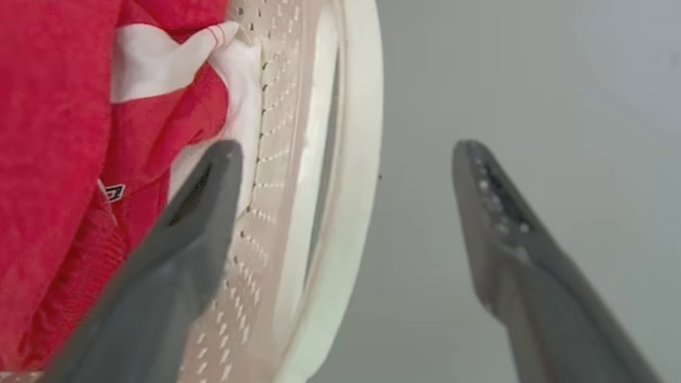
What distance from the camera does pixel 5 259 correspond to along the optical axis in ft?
0.710

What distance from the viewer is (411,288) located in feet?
0.967

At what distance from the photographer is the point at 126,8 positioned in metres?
0.246

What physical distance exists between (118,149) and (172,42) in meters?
0.057

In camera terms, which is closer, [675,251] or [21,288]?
[21,288]

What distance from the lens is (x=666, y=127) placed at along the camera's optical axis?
318 mm

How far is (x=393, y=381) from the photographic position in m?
0.289

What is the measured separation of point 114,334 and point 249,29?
0.208 meters

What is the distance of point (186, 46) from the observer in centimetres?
25.2

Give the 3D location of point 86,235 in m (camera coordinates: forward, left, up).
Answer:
(0.238, 0.112, -0.019)

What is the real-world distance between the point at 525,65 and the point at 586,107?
44mm

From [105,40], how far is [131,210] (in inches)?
3.14

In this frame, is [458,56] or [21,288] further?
[458,56]

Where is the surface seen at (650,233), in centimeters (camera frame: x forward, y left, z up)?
(31.2, -17.8, -2.4)

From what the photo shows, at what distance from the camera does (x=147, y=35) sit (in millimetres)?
248

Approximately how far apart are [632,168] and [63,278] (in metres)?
0.305

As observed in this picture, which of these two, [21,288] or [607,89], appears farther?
[607,89]

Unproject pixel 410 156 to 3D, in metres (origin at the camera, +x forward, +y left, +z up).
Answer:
(0.298, -0.039, 0.020)

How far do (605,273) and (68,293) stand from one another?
274 millimetres

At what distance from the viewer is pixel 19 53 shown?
0.740 feet

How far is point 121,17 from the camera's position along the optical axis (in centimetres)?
24.6
